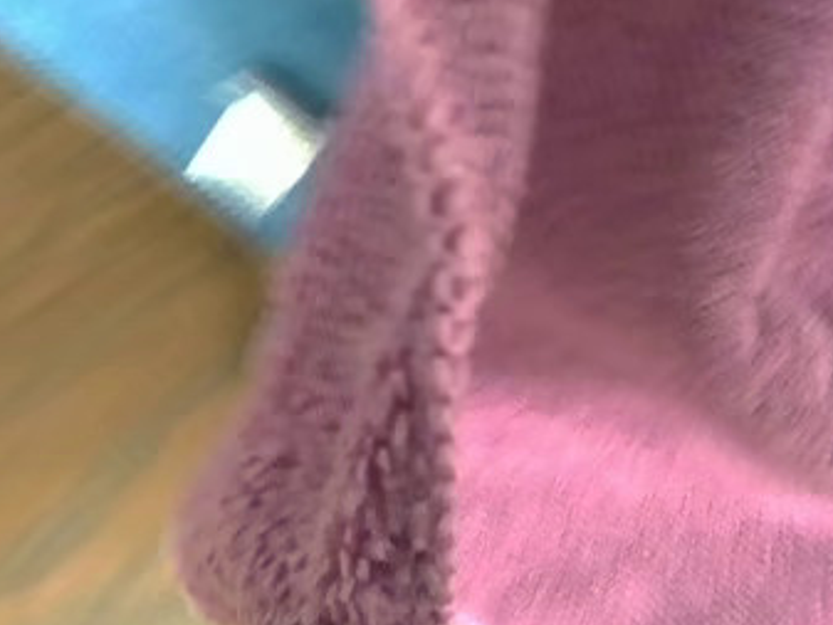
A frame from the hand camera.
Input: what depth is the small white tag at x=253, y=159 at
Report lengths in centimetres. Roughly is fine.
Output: 18
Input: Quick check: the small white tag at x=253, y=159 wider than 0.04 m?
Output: no
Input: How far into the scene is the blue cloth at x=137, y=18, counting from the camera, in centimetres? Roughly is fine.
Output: 17
